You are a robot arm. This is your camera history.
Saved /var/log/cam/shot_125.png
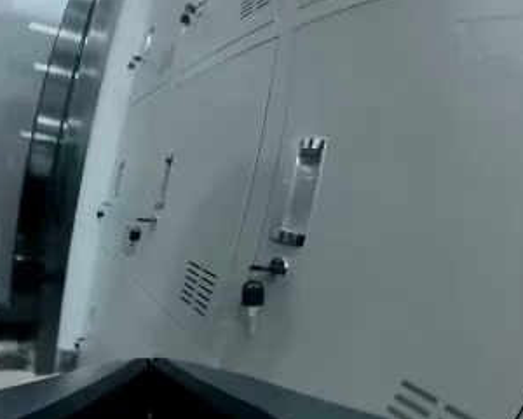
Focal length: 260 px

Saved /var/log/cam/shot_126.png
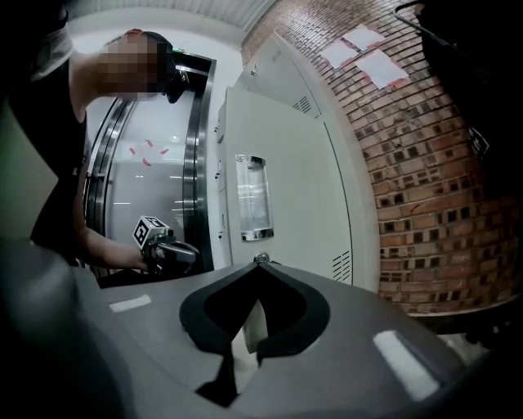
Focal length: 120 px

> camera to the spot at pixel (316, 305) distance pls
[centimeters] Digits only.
5.0
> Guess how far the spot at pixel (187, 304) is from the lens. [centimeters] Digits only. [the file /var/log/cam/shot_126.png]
4.7
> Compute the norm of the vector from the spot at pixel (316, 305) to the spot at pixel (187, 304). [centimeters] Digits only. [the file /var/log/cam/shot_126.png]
6.5
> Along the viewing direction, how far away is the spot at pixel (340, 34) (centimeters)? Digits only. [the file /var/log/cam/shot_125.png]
28.9
